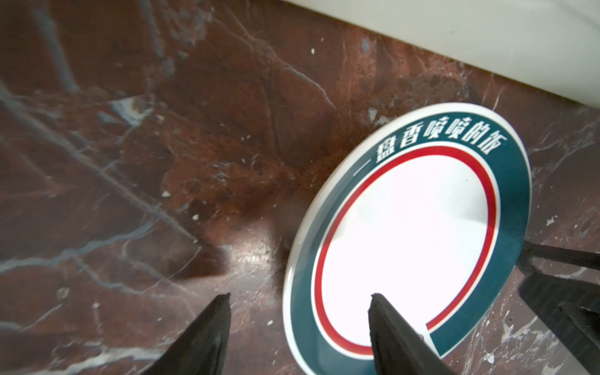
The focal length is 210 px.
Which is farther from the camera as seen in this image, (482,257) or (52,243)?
(482,257)

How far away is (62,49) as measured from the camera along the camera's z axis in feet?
0.231

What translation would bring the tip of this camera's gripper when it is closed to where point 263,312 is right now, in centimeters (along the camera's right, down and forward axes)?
(-2.1, 2.0, 2.9)

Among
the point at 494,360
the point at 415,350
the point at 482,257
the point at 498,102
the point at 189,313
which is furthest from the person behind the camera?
the point at 494,360

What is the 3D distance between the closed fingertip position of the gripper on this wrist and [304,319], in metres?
0.027

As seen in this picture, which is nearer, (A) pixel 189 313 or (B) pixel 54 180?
(B) pixel 54 180

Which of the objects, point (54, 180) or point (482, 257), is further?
point (482, 257)

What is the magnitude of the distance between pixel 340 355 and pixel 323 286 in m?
0.053

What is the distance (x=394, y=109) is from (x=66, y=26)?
13.7cm

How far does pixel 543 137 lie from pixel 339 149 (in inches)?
6.91

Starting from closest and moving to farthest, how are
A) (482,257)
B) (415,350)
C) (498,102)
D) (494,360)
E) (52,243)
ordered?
1. (415,350)
2. (52,243)
3. (498,102)
4. (482,257)
5. (494,360)

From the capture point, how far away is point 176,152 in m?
0.089

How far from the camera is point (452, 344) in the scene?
0.166m

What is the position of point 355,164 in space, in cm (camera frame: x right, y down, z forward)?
(2.6, -0.9, 9.6)

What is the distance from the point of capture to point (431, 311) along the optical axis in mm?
164

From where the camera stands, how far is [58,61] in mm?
71

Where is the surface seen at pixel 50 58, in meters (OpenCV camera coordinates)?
(-0.083, -0.040, 0.070)

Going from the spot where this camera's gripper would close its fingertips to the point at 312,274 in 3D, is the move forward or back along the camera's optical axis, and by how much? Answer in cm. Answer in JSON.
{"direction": "forward", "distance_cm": 1.9}

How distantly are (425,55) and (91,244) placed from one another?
0.180 metres

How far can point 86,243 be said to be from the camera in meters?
0.087

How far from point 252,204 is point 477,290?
0.189 m

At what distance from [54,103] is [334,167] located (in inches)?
4.47

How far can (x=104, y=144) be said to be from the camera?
8.1cm

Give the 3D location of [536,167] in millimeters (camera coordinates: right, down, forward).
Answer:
(192, -15, 169)

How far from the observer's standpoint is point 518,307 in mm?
227

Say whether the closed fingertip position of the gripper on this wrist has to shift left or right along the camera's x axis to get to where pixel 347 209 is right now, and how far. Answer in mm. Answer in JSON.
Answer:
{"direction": "right", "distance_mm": 26}

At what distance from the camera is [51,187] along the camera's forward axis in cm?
7.9
